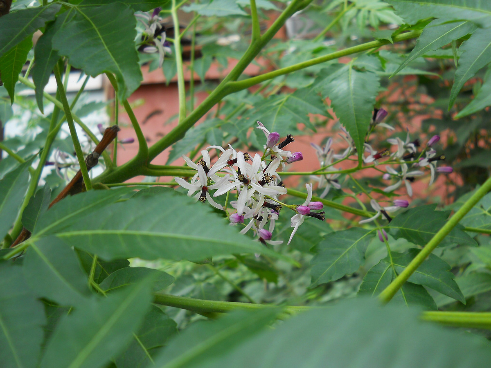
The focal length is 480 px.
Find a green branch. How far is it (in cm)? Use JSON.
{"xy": [72, 129], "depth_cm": 16.7}
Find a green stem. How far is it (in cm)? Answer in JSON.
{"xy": [320, 59], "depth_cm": 20.6}
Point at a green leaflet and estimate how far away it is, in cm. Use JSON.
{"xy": [147, 230], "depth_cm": 12.0}
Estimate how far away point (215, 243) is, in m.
0.112
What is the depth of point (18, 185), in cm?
15.3
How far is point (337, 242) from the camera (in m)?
0.209
